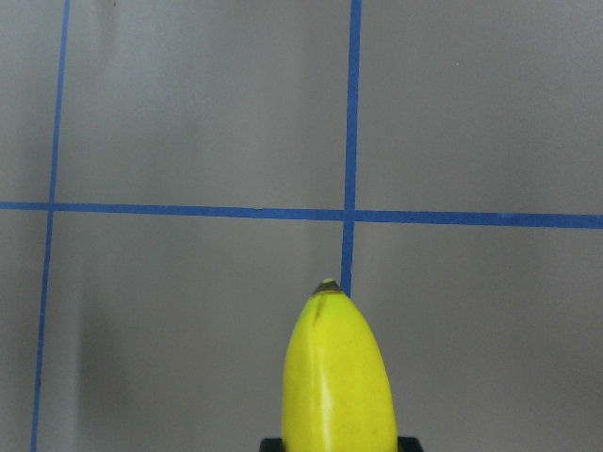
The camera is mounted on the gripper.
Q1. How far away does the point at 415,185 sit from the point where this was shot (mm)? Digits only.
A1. 365

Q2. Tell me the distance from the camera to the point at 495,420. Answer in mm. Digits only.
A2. 331

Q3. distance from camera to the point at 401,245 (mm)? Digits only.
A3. 367

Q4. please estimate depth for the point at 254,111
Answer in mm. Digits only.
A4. 434

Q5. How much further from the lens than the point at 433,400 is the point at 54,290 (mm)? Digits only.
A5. 195

